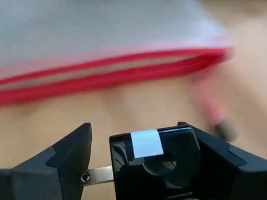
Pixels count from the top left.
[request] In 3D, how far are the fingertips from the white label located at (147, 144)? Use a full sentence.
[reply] The gap from the gripper tips to the white label located at (147, 144) is around 1.4 inches.
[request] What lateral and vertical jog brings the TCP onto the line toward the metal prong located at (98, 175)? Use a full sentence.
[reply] In its own frame, the gripper should go toward the metal prong located at (98, 175) by 0.8 inches left and 0.2 inches down.
